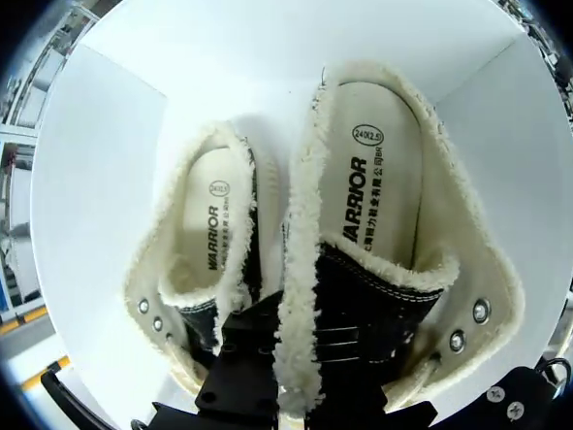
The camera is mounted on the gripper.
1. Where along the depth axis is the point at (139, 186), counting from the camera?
It's about 0.171 m away.
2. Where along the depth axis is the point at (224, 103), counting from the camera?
It's about 0.164 m away.
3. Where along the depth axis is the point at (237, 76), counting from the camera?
It's about 0.152 m away.
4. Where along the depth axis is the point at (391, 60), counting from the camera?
It's about 0.108 m away.
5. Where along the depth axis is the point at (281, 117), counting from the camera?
It's about 0.162 m away.
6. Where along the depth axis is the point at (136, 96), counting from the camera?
It's about 0.135 m away.
